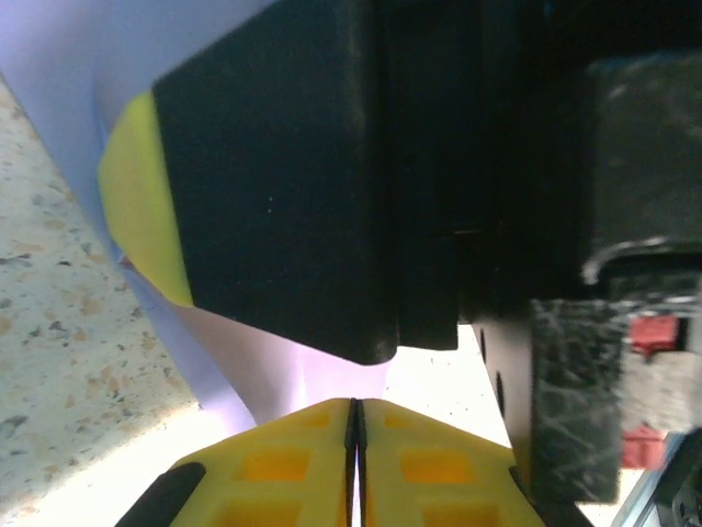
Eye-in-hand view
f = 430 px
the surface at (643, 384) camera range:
44 mm
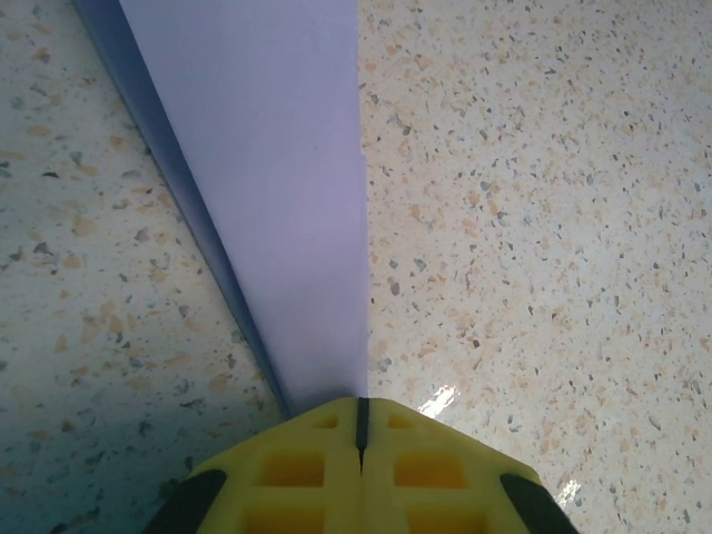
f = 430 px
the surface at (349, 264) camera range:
99 mm
